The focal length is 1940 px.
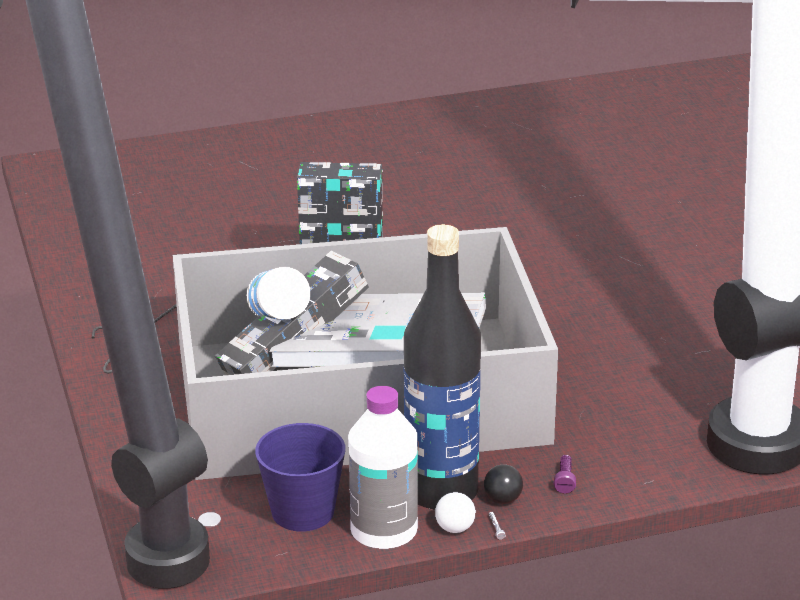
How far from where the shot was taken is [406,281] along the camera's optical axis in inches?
87.27

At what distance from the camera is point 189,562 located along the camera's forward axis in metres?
1.846

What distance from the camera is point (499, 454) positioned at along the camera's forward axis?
203.9cm

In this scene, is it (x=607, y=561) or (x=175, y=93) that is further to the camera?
(x=175, y=93)

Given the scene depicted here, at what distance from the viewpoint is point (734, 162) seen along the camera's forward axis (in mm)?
2601

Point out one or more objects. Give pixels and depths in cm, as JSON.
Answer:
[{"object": "box", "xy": [322, 308], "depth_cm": 209.2}, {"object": "ball", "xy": [455, 512], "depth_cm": 190.3}]

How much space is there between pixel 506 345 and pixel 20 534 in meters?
1.374

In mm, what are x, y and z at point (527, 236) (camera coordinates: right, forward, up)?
(160, 2434, 80)

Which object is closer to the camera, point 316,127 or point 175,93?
point 316,127

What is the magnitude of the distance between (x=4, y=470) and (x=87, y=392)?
1375 mm

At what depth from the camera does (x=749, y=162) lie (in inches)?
73.97

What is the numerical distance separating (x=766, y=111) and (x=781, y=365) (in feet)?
0.907

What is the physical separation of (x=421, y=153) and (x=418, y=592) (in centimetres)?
86.2

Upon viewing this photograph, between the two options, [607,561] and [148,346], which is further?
[607,561]

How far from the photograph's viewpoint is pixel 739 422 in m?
2.010

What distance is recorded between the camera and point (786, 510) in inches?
131.61

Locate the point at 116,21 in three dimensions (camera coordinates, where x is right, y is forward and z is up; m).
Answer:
(-0.755, 5.158, 0.742)

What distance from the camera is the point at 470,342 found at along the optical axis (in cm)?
187.1
